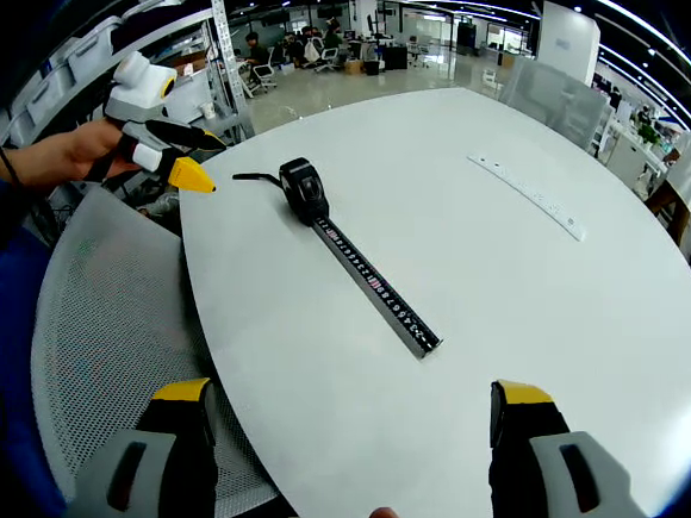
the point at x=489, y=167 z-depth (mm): 442
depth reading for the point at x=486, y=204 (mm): 376
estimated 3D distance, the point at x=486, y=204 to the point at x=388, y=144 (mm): 250
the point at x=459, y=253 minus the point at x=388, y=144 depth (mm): -187
